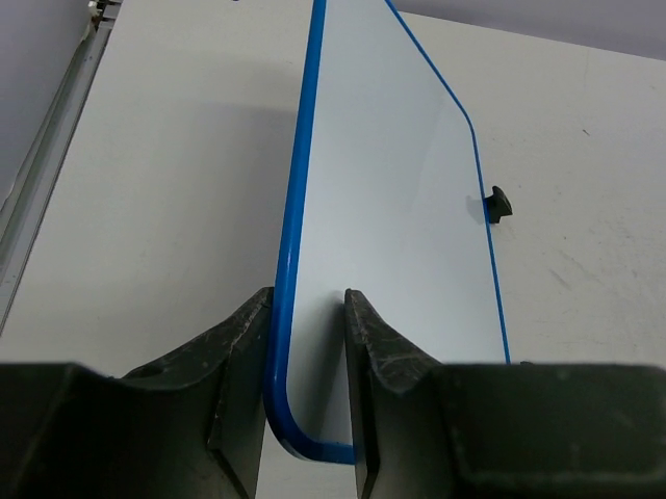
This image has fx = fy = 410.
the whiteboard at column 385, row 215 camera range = 19.9 centimeters.
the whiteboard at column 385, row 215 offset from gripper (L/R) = 3.4 centimeters right.
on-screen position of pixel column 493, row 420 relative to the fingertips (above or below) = Below.
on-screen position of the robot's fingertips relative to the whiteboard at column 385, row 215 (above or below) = Below.
